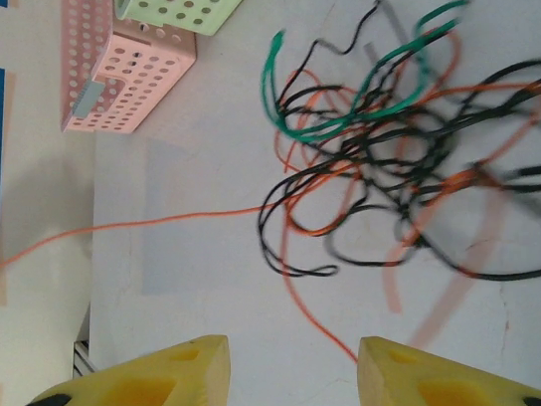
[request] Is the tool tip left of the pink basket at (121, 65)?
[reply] No.
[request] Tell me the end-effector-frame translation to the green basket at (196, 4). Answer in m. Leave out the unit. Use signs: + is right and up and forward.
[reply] (-0.077, 0.082, 0.280)
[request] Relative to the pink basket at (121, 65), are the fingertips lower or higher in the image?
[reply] Lower.
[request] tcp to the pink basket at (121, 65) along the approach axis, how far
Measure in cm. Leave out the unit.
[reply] 31.0
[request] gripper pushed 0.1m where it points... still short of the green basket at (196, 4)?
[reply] Yes.
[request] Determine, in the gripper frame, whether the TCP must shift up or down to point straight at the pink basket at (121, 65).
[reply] up
